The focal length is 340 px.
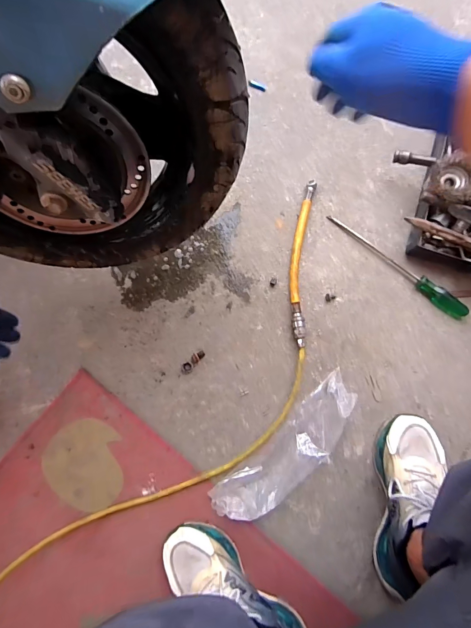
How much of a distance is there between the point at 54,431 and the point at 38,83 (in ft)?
1.697

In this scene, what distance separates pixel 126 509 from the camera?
546 mm

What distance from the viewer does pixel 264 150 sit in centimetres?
63.8

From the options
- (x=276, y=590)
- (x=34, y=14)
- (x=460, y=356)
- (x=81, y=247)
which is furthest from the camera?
(x=460, y=356)

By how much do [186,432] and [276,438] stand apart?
0.150 metres

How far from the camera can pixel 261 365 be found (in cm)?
59.5

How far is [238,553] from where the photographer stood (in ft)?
1.746

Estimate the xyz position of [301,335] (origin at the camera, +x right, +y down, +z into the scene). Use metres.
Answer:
(0.113, 0.037, 0.589)

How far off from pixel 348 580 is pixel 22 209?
2.232 feet

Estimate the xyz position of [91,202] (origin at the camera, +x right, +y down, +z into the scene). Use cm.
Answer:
(-13.1, -10.1, 31.2)

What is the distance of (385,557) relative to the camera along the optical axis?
508 millimetres

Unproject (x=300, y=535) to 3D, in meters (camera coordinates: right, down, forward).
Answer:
(0.103, 0.350, 0.544)

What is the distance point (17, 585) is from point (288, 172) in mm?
792

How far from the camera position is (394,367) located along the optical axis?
1.966 ft

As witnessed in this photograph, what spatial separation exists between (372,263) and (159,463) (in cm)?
50.9

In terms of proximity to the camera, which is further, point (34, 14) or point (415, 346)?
point (415, 346)

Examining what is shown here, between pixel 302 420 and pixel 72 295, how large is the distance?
0.451 m

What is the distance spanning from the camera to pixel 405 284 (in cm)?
61.9

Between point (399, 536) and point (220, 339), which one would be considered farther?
point (220, 339)

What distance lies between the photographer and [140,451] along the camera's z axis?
1.861 ft

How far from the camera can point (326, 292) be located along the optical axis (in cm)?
61.8

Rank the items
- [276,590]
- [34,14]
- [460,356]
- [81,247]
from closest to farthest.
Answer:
[34,14] < [81,247] < [276,590] < [460,356]

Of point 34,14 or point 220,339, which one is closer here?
point 34,14
